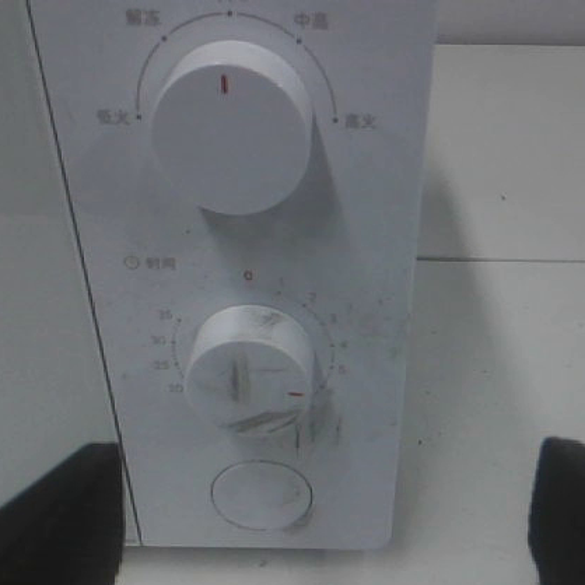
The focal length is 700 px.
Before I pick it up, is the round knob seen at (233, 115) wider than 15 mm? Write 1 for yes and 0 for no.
1
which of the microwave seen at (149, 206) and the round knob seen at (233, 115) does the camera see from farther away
The microwave.
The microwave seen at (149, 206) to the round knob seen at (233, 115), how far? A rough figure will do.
44 mm.
